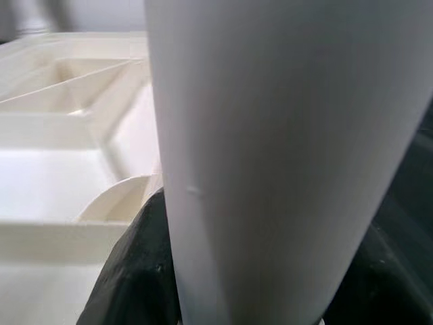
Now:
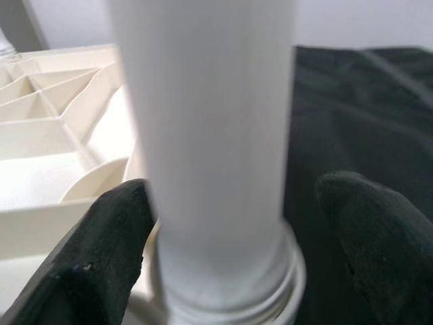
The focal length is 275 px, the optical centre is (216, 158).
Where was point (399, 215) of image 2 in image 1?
on the gripper
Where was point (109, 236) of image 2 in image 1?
on the gripper
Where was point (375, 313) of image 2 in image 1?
on the gripper
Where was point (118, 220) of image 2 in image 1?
on the gripper
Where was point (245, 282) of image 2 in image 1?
out of view
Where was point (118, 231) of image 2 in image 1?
on the gripper
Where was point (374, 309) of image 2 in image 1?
on the gripper
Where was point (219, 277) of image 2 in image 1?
out of view
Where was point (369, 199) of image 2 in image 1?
on the gripper
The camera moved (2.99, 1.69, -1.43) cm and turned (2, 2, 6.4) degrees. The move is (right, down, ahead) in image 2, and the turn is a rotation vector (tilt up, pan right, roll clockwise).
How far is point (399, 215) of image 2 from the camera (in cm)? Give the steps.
In image 1: it moves with the camera, so can't triangulate
Depth by eye ≈ 6.4 cm
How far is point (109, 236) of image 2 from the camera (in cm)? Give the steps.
In image 1: it moves with the camera, so can't triangulate
Depth by eye ≈ 6.5 cm
